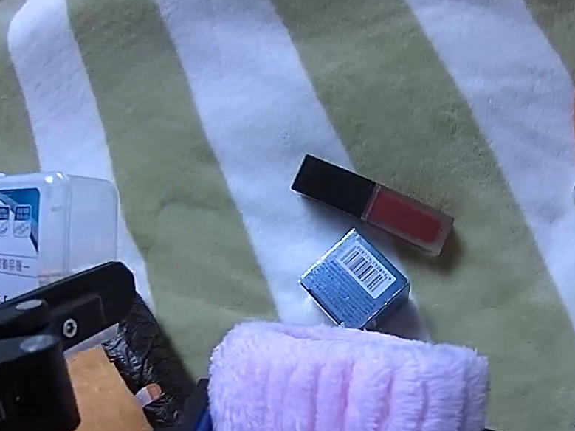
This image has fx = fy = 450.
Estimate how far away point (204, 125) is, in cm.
24.0
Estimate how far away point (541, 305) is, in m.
0.200
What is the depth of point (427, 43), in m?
0.211
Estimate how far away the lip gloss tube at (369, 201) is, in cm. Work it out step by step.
Real size ~ 7.8 cm
Edge pixels: (299, 169), (446, 238)
Size in the image = sqrt((446 - 299)**2 + (238 - 169)**2) = 162 px
Depth = focal length * real size / size in the image = 450 * 7.8 / 162 = 21.7 cm
